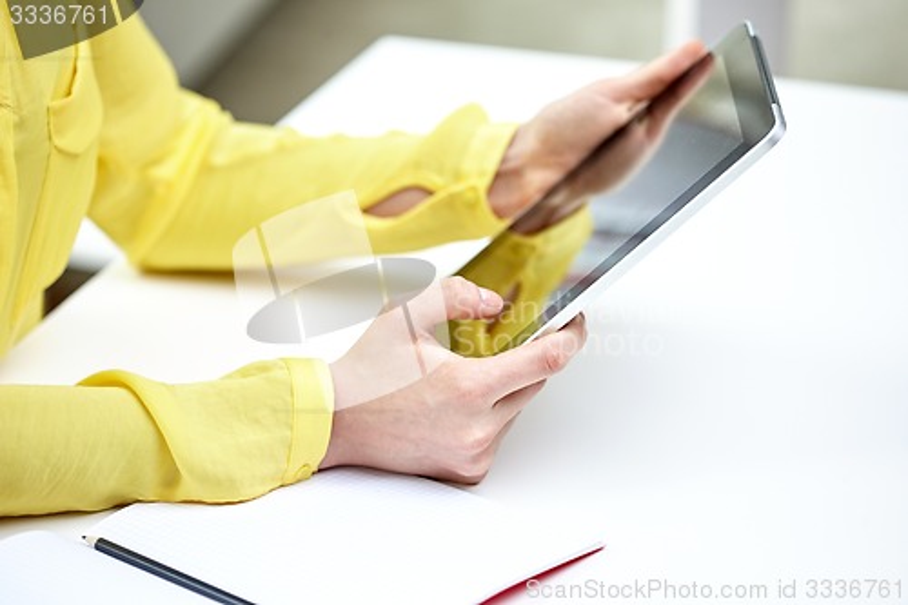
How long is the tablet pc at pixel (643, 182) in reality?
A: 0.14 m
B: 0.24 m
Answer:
B
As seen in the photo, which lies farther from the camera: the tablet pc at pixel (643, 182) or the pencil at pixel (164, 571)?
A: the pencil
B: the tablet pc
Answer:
B
